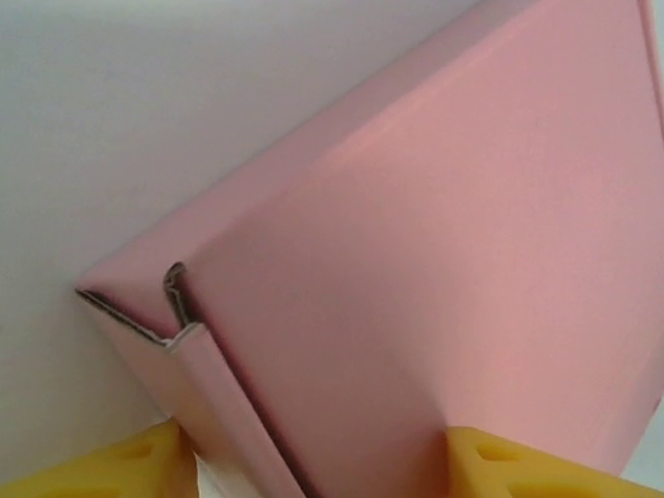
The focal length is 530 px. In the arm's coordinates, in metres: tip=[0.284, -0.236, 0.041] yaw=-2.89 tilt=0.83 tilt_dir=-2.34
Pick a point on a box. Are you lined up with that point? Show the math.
Box: pixel (449, 276)
Going straight down, the gripper lands at: (307, 456)
Offset right in the picture ≈ 0.017 m
Offset up in the picture ≈ 0.032 m
Picture right, in the arm's axes = (cos(yaw), sin(yaw)) = (cos(-2.89), sin(-2.89)) = (-0.969, -0.249)
Picture up, in the arm's axes = (-sin(yaw), cos(yaw)) = (0.249, -0.969)
Move = offset right × picture right + offset up × picture up = 0.017 × (-0.969, -0.249) + 0.032 × (0.249, -0.969) = (-0.009, -0.035) m
Goal = tip + move = (0.284, -0.236) + (-0.009, -0.035) = (0.275, -0.271) m
Distance to move = √((-0.009)² + (-0.035)²) = 0.036 m
Lined up (within 0.02 m)? 0.036 ≥ 0.02, so no
